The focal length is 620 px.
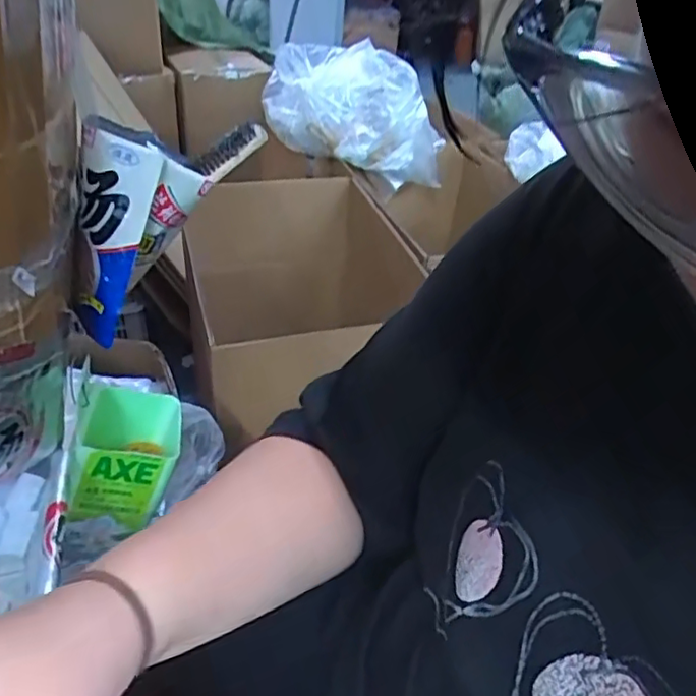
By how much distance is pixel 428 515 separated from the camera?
1.150 ft

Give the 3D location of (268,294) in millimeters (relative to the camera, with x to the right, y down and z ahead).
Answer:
(-176, -118, 1373)

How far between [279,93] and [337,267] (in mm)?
473

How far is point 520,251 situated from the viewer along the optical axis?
0.971 ft

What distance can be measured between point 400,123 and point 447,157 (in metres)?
0.212

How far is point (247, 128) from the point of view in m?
0.502

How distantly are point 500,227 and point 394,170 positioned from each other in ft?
4.113

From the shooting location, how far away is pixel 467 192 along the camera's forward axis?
1684 millimetres

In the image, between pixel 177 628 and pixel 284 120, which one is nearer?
pixel 177 628

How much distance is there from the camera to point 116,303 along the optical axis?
52.3cm

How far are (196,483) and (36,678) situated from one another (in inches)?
19.20

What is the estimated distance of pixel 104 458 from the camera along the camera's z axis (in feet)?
1.696

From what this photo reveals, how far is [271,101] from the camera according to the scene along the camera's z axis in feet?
5.145

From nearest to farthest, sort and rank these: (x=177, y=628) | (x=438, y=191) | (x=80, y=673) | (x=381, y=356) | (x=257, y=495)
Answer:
(x=80, y=673) < (x=177, y=628) < (x=257, y=495) < (x=381, y=356) < (x=438, y=191)

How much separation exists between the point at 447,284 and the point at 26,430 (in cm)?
32.3

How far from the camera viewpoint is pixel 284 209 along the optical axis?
52.29 inches

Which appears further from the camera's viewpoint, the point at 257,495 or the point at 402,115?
the point at 402,115

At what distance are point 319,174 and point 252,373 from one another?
74.4cm

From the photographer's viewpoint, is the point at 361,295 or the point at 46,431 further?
the point at 361,295

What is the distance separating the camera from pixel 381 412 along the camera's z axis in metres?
0.363

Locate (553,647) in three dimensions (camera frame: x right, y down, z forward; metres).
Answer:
(0.087, 0.127, 0.263)

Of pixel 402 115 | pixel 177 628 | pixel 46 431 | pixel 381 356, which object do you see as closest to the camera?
pixel 177 628

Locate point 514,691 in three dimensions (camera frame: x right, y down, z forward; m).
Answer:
(0.073, 0.150, 0.272)
